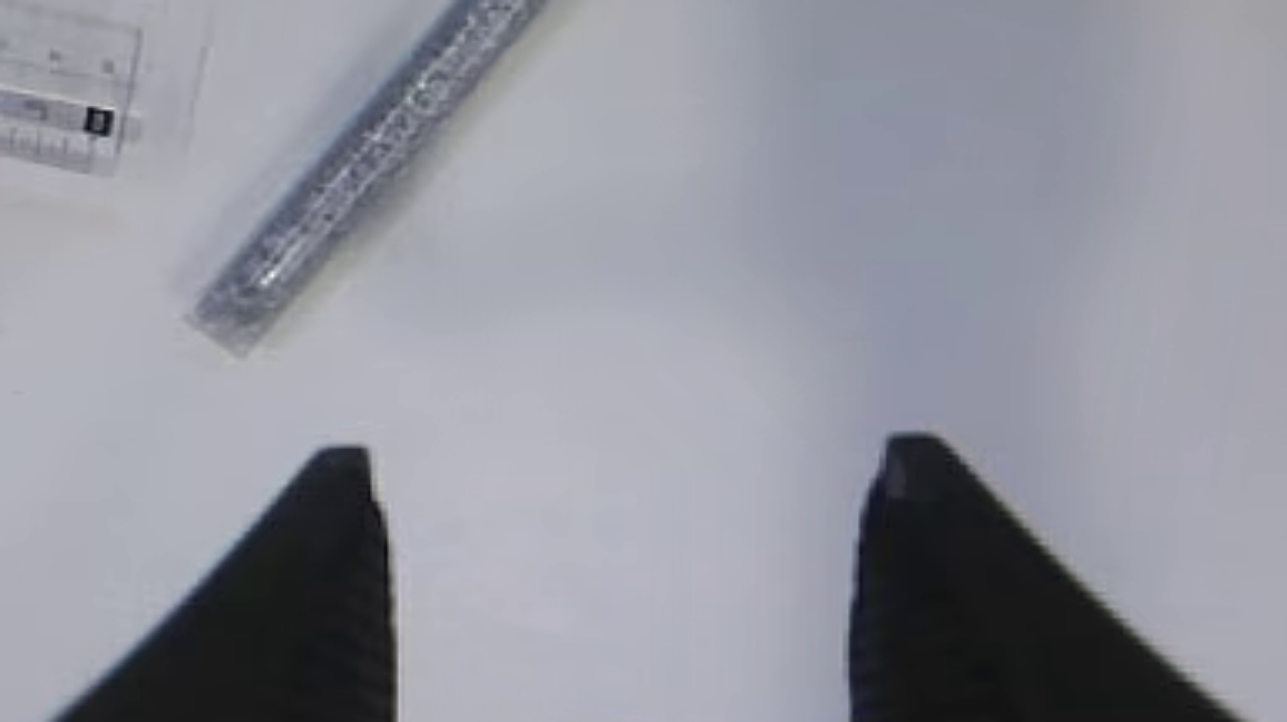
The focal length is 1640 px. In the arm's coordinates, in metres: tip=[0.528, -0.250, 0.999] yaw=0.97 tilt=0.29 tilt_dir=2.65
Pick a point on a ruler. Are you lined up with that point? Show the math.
Ruler: pixel (5, 58)
Going straight down, the gripper lands at: (631, 126)
Offset right in the image ≈ -0.123 m
Offset up in the image ≈ 0.013 m
Image right, in the arm's axes = (cos(yaw), sin(yaw)) = (cos(0.97), sin(0.97)) = (0.565, 0.825)
Image up, in the arm's axes = (-sin(yaw), cos(yaw)) = (-0.825, 0.565)
Move = offset right · image right + offset up · image up = -0.123 · (0.565, 0.825) + 0.013 · (-0.825, 0.565) = (-0.080, -0.094) m
Goal = tip + move = (0.528, -0.250) + (-0.080, -0.094) = (0.448, -0.344) m
Length of the move = √((-0.080)² + (-0.094)²) = 0.123 m
Lined up (within 0.02 m)? 0.123 ≥ 0.02, so no
